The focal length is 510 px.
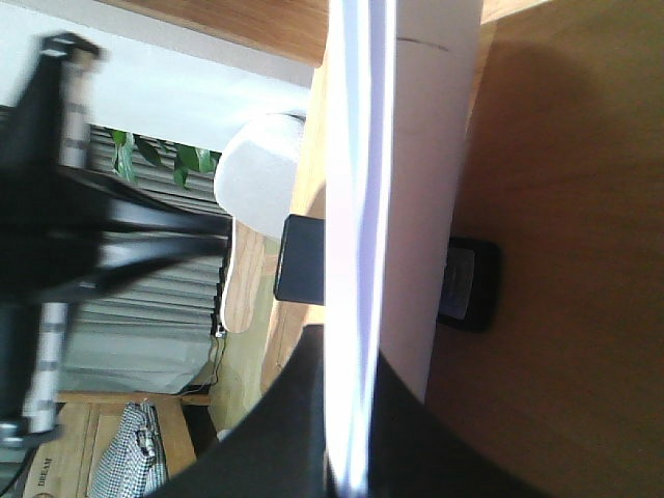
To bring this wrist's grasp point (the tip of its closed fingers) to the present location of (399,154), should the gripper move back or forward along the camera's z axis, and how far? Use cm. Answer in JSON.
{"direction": "forward", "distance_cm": 4.1}

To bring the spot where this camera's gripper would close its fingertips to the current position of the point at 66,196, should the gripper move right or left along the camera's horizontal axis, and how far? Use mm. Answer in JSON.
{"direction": "left", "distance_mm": 92}

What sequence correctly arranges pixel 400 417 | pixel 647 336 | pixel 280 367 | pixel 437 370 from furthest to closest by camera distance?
pixel 280 367
pixel 437 370
pixel 647 336
pixel 400 417

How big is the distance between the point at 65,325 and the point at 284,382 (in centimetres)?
14.9

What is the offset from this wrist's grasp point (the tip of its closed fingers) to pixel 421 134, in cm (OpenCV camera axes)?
(2.9, -6.2, 4.9)

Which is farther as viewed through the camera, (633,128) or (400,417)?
(633,128)

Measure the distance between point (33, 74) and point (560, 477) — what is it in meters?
0.242

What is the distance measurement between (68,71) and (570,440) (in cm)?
22.8

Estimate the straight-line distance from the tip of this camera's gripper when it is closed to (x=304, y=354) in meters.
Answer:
0.023

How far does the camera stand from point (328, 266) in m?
0.097

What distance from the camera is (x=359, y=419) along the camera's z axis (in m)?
0.077

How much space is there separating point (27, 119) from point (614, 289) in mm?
213

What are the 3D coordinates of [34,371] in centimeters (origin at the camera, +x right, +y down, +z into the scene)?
(-11.1, 5.2, 19.0)

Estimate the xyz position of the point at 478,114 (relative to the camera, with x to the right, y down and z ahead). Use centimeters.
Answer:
(7.2, -5.8, 25.5)

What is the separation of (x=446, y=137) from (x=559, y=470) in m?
0.125

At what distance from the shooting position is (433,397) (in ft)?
0.736

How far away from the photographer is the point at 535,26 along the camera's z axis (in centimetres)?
23.1

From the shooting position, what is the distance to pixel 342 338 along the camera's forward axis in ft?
0.286

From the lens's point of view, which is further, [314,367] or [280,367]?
[280,367]

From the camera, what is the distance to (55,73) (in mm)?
194

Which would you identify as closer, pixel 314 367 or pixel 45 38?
pixel 314 367

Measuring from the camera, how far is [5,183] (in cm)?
18.1

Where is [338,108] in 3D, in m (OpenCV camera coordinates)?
(0.001, -0.023, 0.094)

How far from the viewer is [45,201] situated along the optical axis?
17.9cm

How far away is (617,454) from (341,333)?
126 mm

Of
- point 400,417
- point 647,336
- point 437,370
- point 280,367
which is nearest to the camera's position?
point 400,417

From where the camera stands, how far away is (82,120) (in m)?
0.199
